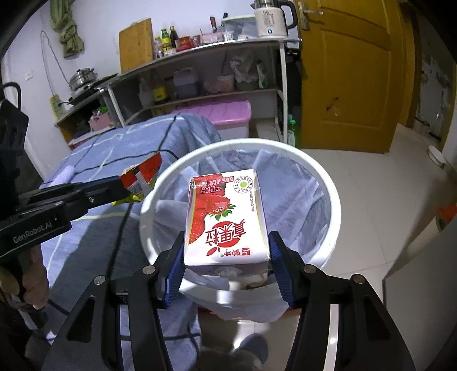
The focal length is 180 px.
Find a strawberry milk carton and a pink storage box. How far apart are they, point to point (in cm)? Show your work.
Strawberry milk carton: at (226, 229), depth: about 10.3 cm
Pink storage box: at (230, 118), depth: about 84.9 cm
Difference across the image: about 40.3 cm
Depth difference = 84.9 - 10.3 = 74.6 cm
Straight-line distance = sqrt(difference across the image^2 + depth difference^2) = sqrt(40.3^2 + 74.6^2) = 84.8 cm
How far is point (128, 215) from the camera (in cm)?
20.3
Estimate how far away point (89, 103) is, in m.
0.931
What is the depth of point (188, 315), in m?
0.223
